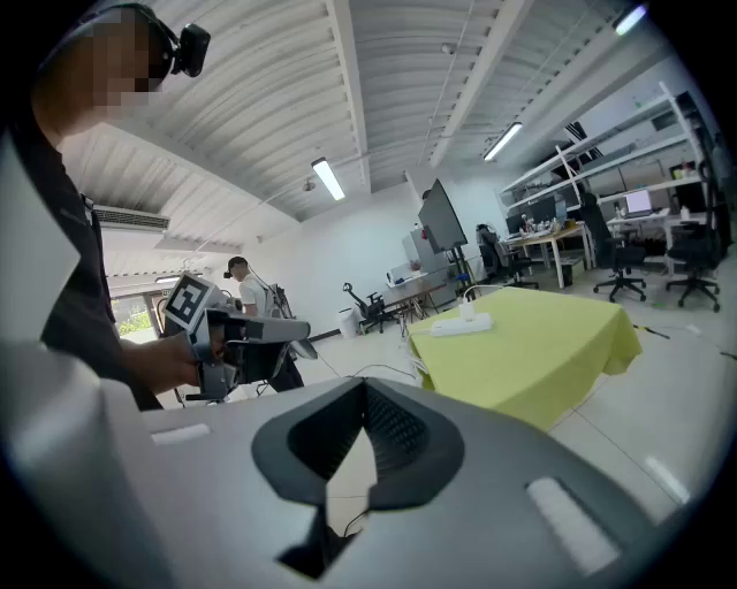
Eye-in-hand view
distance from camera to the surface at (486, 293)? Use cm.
274 cm
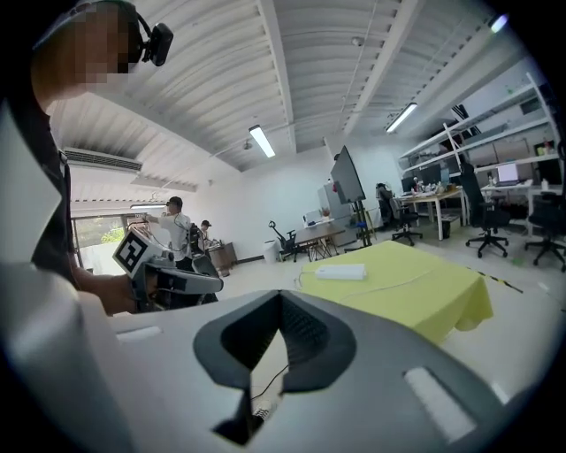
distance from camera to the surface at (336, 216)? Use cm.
290 cm
